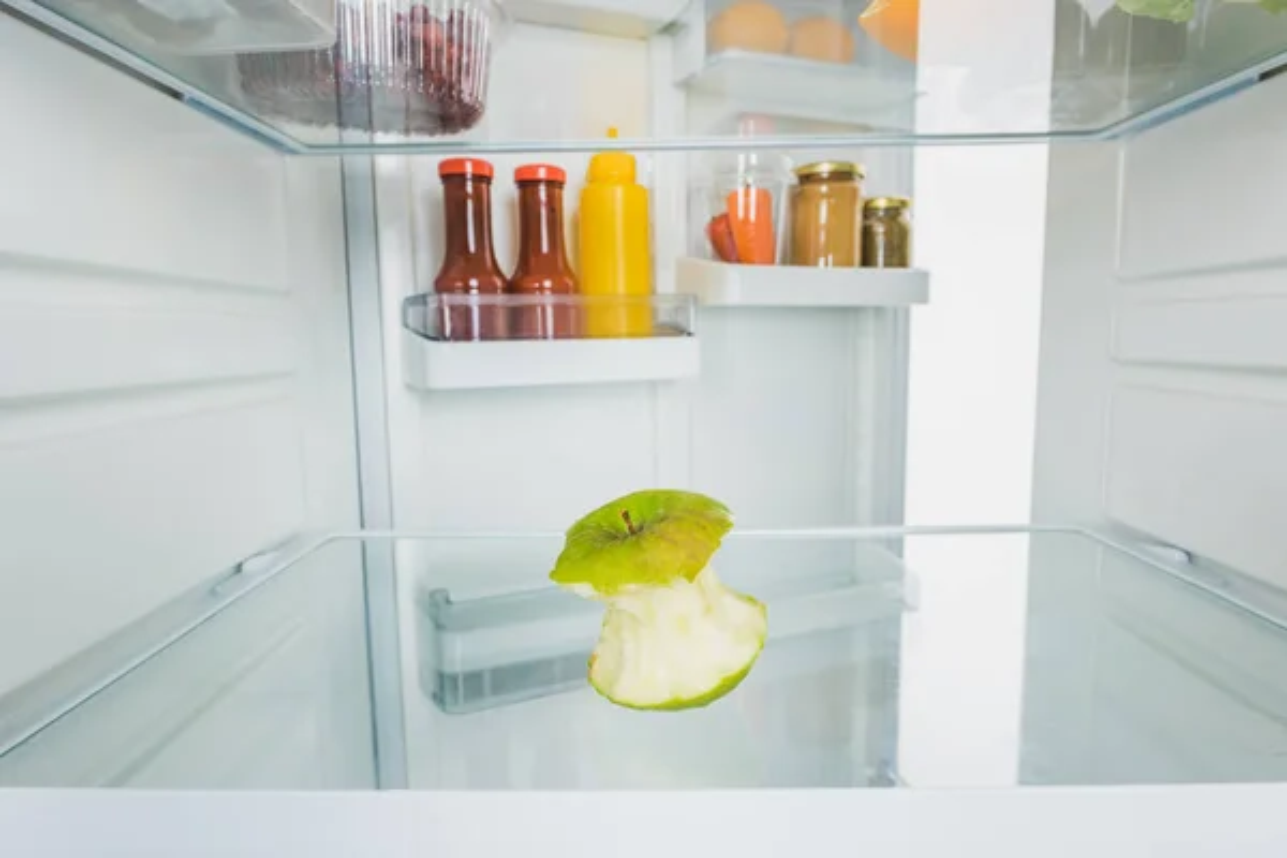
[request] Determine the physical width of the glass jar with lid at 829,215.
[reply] Maybe 2.7 in.
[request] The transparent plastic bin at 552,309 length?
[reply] I'd put the transparent plastic bin at 552,309 at 10.7 in.
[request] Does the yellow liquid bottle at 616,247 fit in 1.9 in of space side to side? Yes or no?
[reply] No
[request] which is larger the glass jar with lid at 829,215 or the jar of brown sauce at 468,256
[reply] bigger is the jar of brown sauce
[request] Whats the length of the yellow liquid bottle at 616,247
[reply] I'd say 7.9 in.
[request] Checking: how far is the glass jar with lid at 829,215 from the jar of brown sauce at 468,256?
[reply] approx 14.1 in
